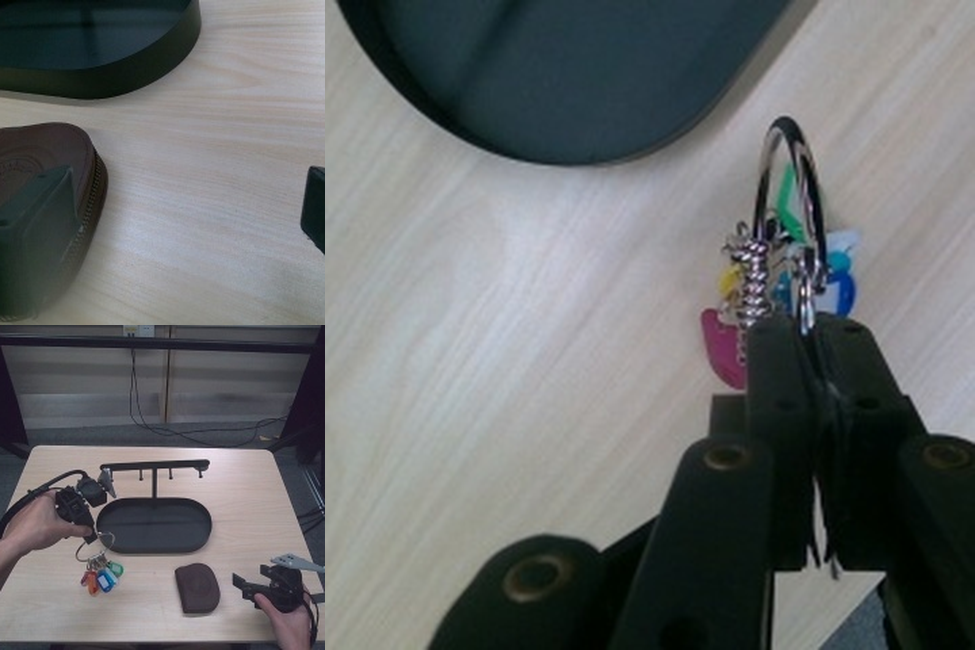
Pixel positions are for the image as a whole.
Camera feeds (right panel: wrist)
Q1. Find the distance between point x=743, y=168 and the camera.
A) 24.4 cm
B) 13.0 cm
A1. A)

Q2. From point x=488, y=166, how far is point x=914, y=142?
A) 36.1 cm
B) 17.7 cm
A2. B)

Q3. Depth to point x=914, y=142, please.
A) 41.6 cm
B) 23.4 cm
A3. B)

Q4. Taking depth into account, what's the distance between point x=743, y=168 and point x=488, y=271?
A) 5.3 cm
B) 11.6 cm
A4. B)

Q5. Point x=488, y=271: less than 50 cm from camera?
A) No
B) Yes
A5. B)

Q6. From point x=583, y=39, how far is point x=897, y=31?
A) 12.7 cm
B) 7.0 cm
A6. A)

